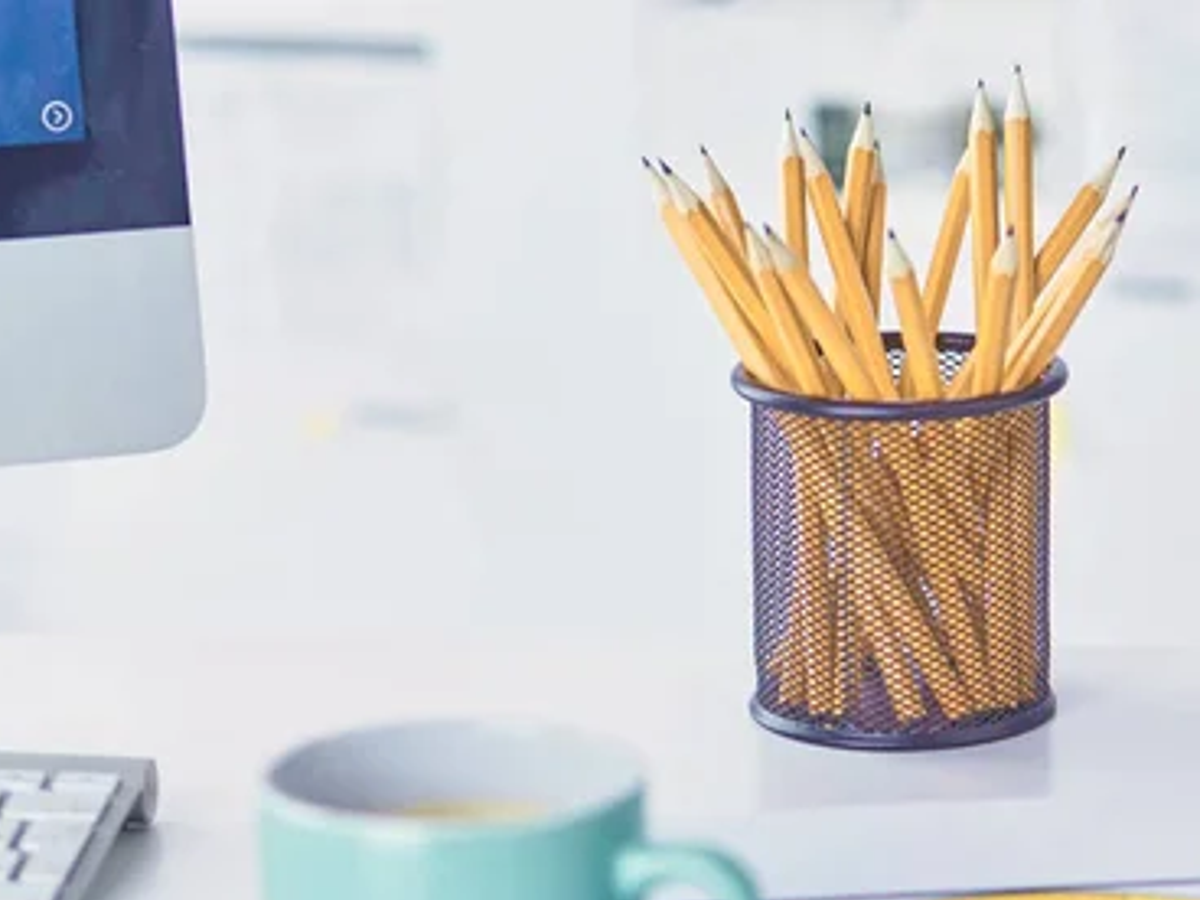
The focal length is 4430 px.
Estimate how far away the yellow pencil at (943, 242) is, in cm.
128.2
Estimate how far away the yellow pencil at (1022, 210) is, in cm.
124.2
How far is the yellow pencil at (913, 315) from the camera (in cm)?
123.9
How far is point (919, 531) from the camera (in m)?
1.242
